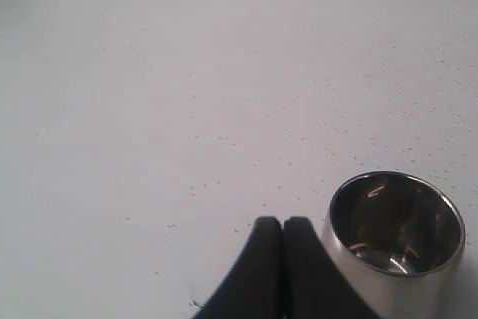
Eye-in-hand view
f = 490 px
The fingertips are 6 in off the tabletop.
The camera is 10 in above the tabletop.
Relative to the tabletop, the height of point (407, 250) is 1 in.
